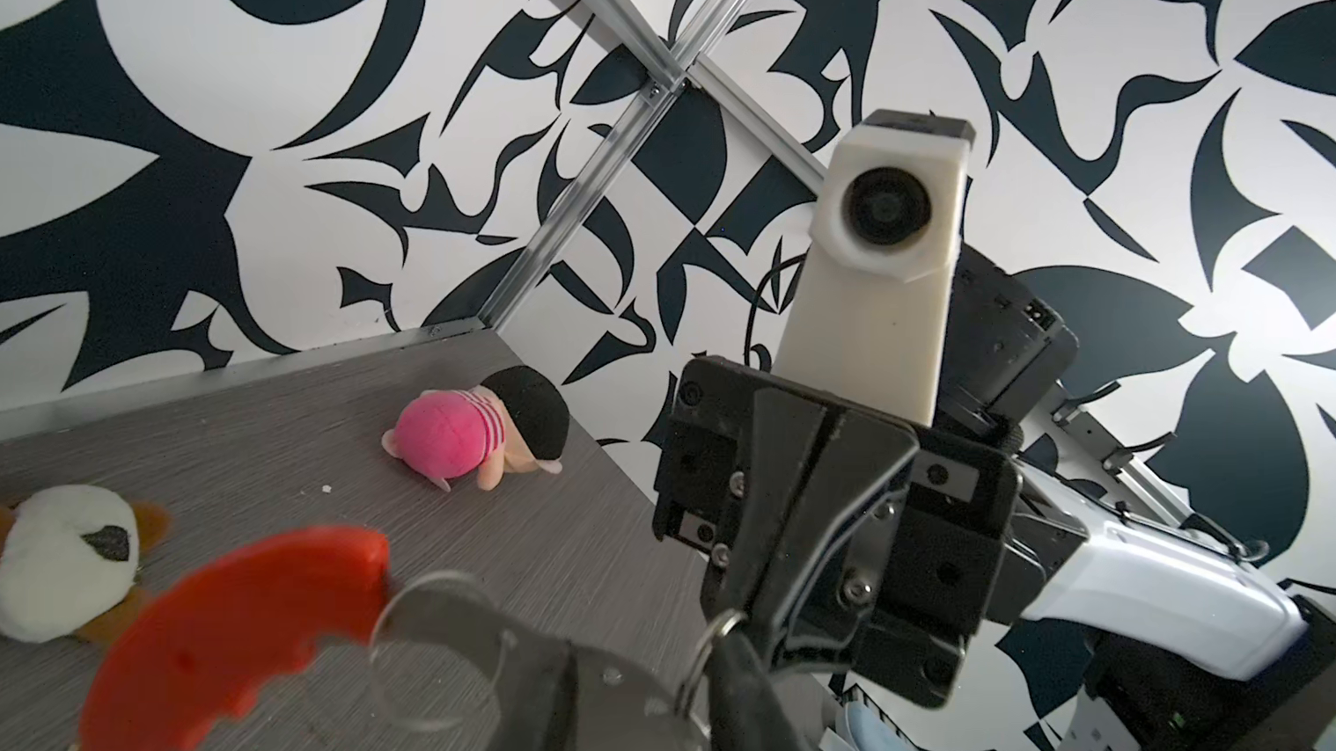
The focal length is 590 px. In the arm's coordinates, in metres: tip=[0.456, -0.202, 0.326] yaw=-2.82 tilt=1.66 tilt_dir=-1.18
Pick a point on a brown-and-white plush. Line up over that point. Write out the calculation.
Brown-and-white plush: pixel (38, 576)
Going straight down, the gripper lands at: (633, 676)
Error right in the picture ≈ -0.152 m
Error up in the picture ≈ 0.160 m
Picture right, in the arm's axes = (cos(yaw), sin(yaw)) = (cos(-2.82), sin(-2.82)) = (-0.949, -0.316)
Picture up, in the arm's axes = (-sin(yaw), cos(yaw)) = (0.316, -0.949)
Move = error right · picture right + error up · picture up = -0.152 · (-0.949, -0.316) + 0.160 · (0.316, -0.949) = (0.195, -0.104) m
New position = tip + move = (0.456, -0.202) + (0.195, -0.104) = (0.651, -0.306) m
Length of the move = √(0.195² + (-0.104)²) = 0.221 m
Lined up before the move (within 0.02 m)? 0.221 ≥ 0.02, so no
